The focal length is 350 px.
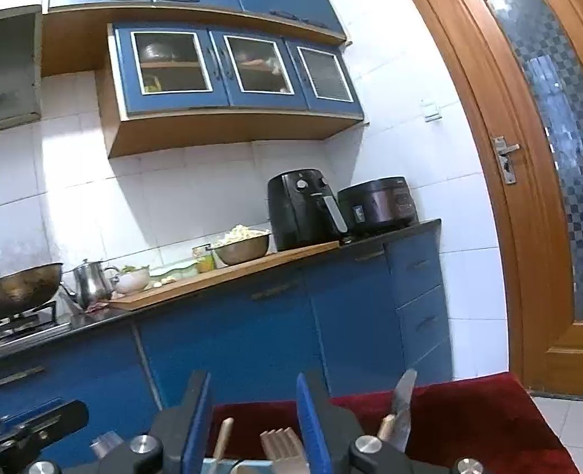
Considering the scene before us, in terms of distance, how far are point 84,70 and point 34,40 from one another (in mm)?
439

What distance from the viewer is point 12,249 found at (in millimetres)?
874

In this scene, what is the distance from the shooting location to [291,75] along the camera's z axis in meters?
1.320

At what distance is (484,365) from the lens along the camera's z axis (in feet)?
4.244

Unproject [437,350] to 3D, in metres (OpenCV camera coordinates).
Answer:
(0.636, 0.457, 1.334)

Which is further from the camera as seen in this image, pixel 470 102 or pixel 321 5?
pixel 321 5

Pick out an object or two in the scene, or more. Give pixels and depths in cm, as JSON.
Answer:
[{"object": "wooden fork", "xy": [288, 456], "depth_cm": 18.8}]

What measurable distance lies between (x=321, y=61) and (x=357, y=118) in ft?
1.043

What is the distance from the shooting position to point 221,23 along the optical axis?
45.61 inches

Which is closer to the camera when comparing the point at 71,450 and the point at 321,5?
the point at 71,450

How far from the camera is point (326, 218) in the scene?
1.236m

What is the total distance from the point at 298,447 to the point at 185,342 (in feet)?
1.897

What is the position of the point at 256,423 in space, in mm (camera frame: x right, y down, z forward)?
(-46, 268, 447)

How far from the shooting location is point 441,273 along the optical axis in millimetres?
1410

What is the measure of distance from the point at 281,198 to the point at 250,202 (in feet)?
0.847

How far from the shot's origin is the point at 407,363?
1.188 metres

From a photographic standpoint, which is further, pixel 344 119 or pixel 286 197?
pixel 344 119

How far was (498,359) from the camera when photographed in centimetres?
123.8
